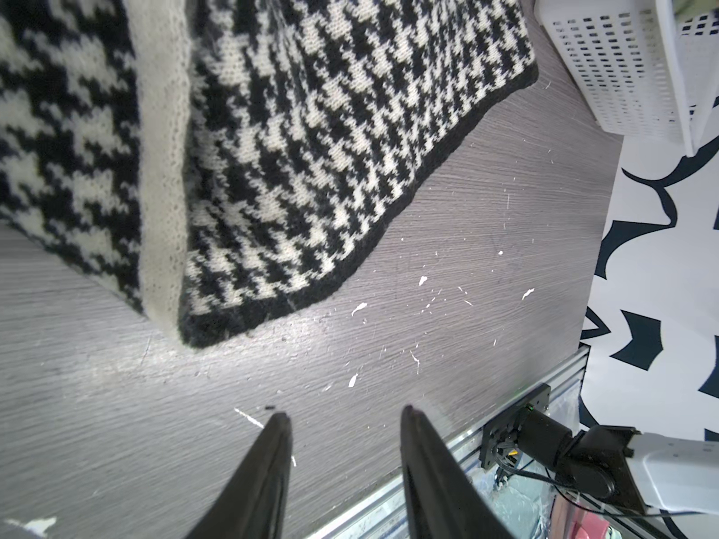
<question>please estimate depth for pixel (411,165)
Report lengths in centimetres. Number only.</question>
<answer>21.4</answer>
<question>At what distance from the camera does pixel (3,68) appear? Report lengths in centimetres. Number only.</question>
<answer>8.0</answer>
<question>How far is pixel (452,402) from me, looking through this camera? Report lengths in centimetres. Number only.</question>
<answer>36.9</answer>
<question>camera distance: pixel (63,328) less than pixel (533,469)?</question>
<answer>yes</answer>
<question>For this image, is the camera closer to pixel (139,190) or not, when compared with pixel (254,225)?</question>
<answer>yes</answer>
